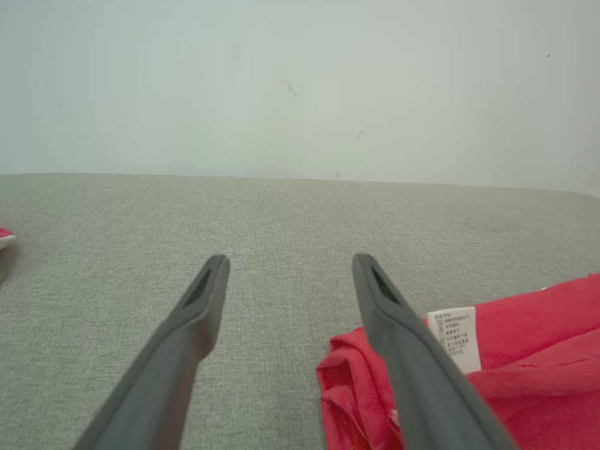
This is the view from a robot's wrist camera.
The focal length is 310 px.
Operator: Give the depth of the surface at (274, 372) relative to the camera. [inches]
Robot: 6.9 inches
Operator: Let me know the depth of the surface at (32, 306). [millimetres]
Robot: 190 millimetres
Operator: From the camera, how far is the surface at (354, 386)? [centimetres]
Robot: 15.4 centimetres
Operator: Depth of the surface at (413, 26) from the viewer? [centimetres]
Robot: 55.6 centimetres
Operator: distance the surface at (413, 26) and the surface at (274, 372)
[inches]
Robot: 24.5 inches
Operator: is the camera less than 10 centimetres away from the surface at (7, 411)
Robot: no
